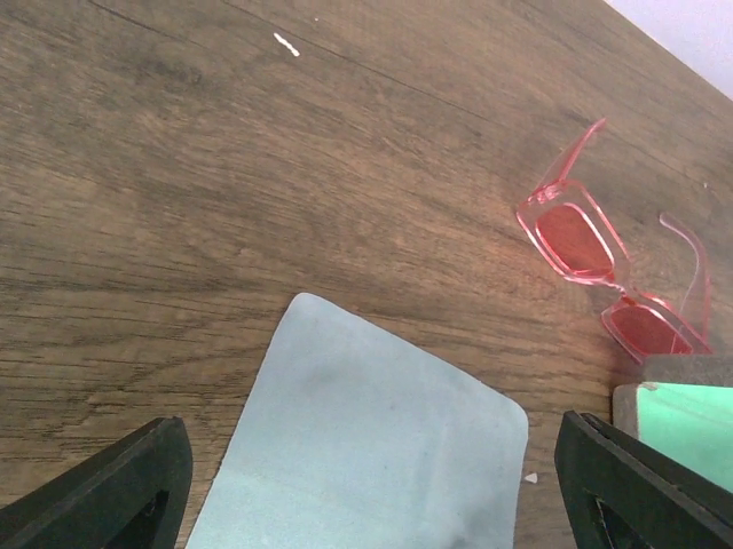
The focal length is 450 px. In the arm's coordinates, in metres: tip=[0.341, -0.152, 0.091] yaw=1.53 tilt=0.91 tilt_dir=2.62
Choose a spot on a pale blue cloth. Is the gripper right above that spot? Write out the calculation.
Pale blue cloth: pixel (368, 445)
Spot straight below the gripper: (257, 440)
Gap right in the image ≈ 0.046 m
Gap up in the image ≈ -0.001 m
Image right, in the arm's axes = (cos(yaw), sin(yaw)) = (cos(1.53), sin(1.53)) = (0.041, 0.999)
Image up, in the arm's axes = (-sin(yaw), cos(yaw)) = (-0.999, 0.041)
Move = gap right × image right + gap up × image up = 0.046 × (0.041, 0.999) + (-0.001) × (-0.999, 0.041) = (0.003, 0.046) m
Target = tip + move = (0.341, -0.152) + (0.003, 0.046) = (0.344, -0.106) m
Distance to move = √(0.003² + 0.046²) = 0.046 m
Lined up (within 0.02 m)? 0.046 ≥ 0.02, so no
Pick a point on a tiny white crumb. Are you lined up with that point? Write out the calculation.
Tiny white crumb: pixel (276, 34)
Spot straight below the gripper: (257, 440)
Gap right in the image ≈ -0.007 m, ignoring height (the point only appears right of the landing spot because of the viewpoint)
Gap up in the image ≈ 0.188 m
Image right, in the arm's axes = (cos(yaw), sin(yaw)) = (cos(1.53), sin(1.53)) = (0.041, 0.999)
Image up, in the arm's axes = (-sin(yaw), cos(yaw)) = (-0.999, 0.041)
Move = gap right × image right + gap up × image up = -0.007 × (0.041, 0.999) + 0.188 × (-0.999, 0.041) = (-0.188, 0.001) m
Target = tip + move = (0.341, -0.152) + (-0.188, 0.001) = (0.153, -0.151) m
Distance to move = √((-0.188)² + 0.001²) = 0.188 m
Lined up (within 0.02 m)? 0.188 ≥ 0.02, so no
